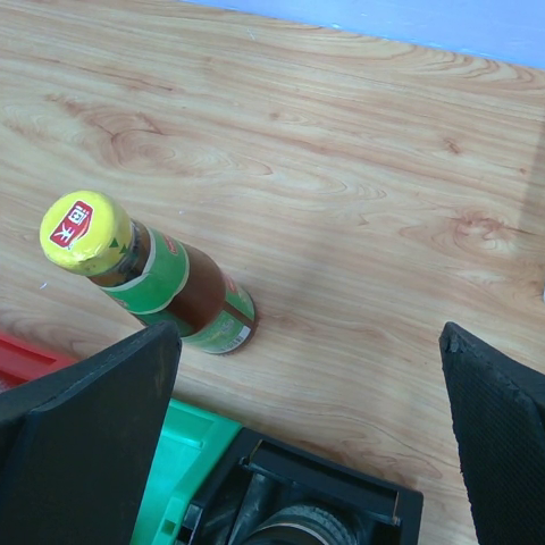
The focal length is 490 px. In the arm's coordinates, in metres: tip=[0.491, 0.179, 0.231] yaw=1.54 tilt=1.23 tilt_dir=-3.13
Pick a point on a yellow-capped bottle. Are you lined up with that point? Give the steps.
Yellow-capped bottle: pixel (156, 273)
Spot straight below the gripper: (346, 401)
Gap right in the picture ≈ -0.075 m
Gap up in the picture ≈ 0.042 m
Picture right, in the arm's axes = (cos(yaw), sin(yaw)) = (cos(1.54), sin(1.54)) = (0.031, 1.000)
Picture up, in the arm's axes = (-sin(yaw), cos(yaw)) = (-1.000, 0.031)
Move = gap right * picture right + gap up * picture up = -0.075 * (0.031, 1.000) + 0.042 * (-1.000, 0.031) = (-0.044, -0.074) m
New position = tip + move = (0.491, 0.179) + (-0.044, -0.074) = (0.447, 0.105) m
Distance to move = sqrt((-0.044)^2 + (-0.074)^2) = 0.086 m
Lined up (within 0.02 m)? 0.086 >= 0.02, so no
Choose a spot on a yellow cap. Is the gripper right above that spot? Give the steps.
Yellow cap: pixel (85, 224)
Spot straight below the gripper: (346, 401)
Gap right in the picture ≈ -0.086 m
Gap up in the picture ≈ 0.046 m
Picture right, in the arm's axes = (cos(yaw), sin(yaw)) = (cos(1.54), sin(1.54)) = (0.031, 1.000)
Picture up, in the arm's axes = (-sin(yaw), cos(yaw)) = (-1.000, 0.031)
Move = gap right * picture right + gap up * picture up = -0.086 * (0.031, 1.000) + 0.046 * (-1.000, 0.031) = (-0.049, -0.085) m
New position = tip + move = (0.491, 0.179) + (-0.049, -0.085) = (0.442, 0.094) m
Distance to move = sqrt((-0.049)^2 + (-0.085)^2) = 0.098 m
Lined up (within 0.02 m)? 0.098 >= 0.02, so no
